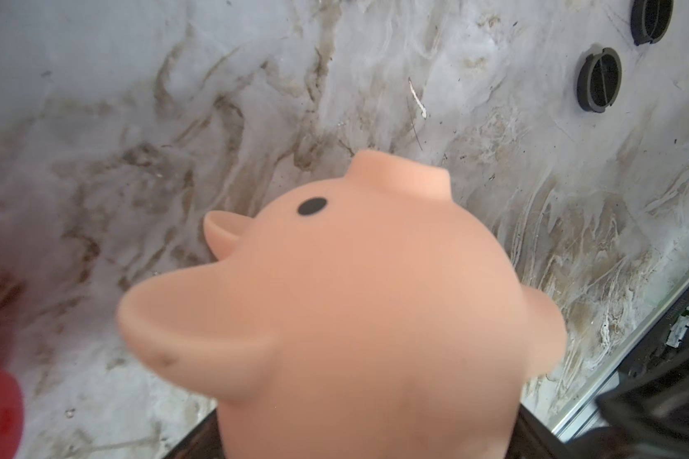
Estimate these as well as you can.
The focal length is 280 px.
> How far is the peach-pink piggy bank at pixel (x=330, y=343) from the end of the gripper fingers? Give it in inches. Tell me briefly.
2.1 inches in a straight line.
